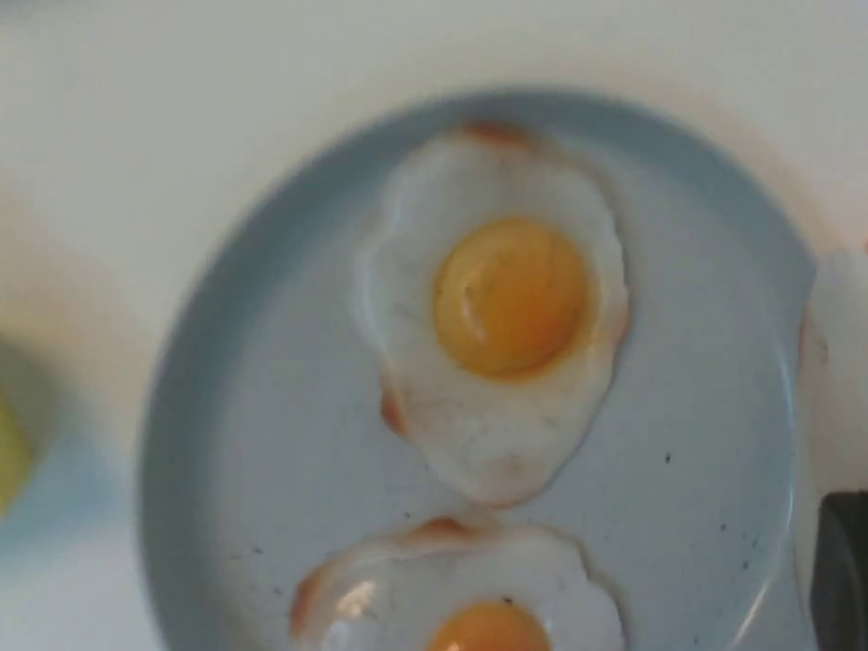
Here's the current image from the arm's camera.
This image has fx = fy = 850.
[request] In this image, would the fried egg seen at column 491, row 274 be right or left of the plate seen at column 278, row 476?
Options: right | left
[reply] right
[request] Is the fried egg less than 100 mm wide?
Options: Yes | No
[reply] Yes
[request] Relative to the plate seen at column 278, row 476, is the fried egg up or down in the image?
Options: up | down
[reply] up
